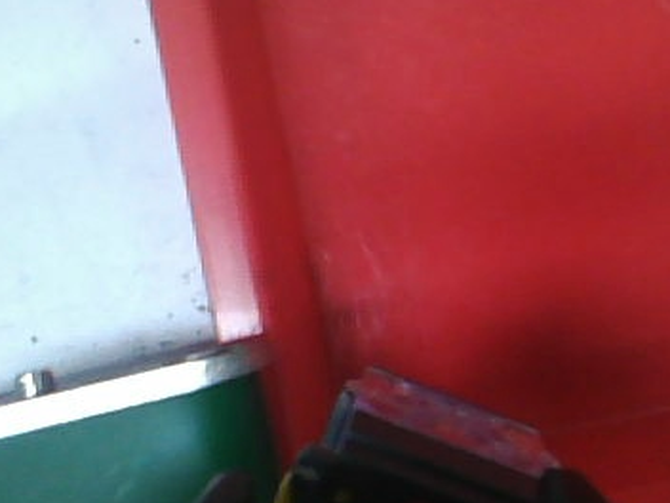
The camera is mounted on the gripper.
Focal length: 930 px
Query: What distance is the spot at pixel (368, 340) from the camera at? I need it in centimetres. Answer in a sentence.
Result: The range from the camera to the spot at pixel (368, 340) is 25.0 cm.
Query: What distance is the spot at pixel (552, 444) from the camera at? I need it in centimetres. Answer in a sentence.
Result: The range from the camera to the spot at pixel (552, 444) is 24.4 cm.
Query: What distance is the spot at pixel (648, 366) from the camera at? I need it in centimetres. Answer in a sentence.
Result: The range from the camera to the spot at pixel (648, 366) is 24.9 cm.
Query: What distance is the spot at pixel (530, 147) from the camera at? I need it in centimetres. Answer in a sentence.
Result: The range from the camera to the spot at pixel (530, 147) is 25.3 cm.
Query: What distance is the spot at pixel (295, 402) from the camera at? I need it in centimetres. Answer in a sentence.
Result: The range from the camera to the spot at pixel (295, 402) is 21.4 cm.
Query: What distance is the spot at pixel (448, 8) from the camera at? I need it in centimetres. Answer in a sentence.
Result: The range from the camera to the spot at pixel (448, 8) is 25.5 cm.
